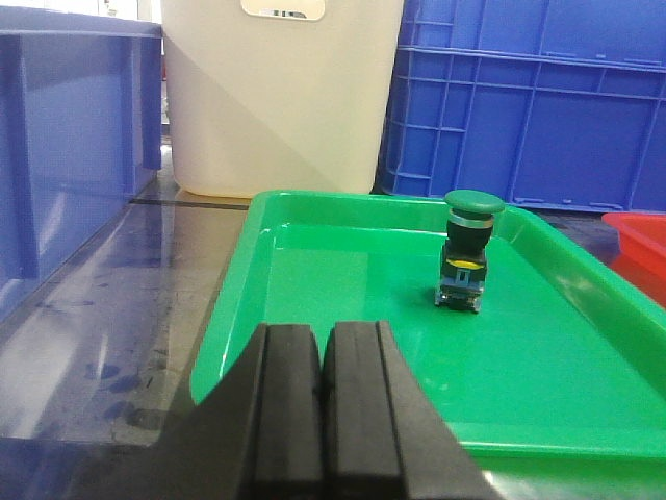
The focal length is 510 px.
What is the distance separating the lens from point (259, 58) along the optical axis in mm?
488

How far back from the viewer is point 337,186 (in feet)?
1.790

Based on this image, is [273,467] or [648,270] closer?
[273,467]

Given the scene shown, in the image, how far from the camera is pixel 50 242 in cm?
33.5

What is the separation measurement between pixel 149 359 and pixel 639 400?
0.839 ft

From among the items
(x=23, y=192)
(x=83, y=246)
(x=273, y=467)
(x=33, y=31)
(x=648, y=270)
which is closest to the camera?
(x=273, y=467)

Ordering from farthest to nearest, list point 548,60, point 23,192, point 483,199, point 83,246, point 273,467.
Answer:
point 548,60 → point 83,246 → point 483,199 → point 23,192 → point 273,467

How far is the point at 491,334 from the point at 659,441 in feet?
0.400

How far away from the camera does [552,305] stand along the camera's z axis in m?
0.361

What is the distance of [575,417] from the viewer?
252 mm

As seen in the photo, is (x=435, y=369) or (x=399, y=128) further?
(x=399, y=128)

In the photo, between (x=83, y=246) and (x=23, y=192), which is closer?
(x=23, y=192)

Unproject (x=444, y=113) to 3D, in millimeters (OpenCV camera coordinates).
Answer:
(134, -122, 546)

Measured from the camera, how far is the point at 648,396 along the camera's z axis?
270 mm

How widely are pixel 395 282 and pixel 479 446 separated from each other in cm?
19.3

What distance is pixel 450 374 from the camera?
27.7cm

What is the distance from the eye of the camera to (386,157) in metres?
0.593

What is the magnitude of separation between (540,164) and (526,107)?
66 mm

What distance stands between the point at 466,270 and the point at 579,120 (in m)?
0.325

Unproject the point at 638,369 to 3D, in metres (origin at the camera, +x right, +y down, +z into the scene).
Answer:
(0.180, 0.079, 0.289)

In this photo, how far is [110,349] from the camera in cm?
27.7

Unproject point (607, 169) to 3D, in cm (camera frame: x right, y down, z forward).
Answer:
(32.1, -6.5, 57.4)

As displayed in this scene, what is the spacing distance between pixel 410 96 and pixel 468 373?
34.2 cm
